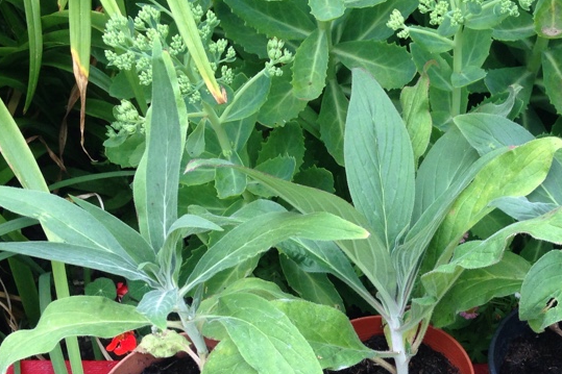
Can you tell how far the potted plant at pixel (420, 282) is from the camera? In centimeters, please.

96.6 cm

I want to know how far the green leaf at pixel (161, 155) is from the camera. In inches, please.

32.7 in

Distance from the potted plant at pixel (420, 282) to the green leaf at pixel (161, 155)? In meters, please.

0.241 m

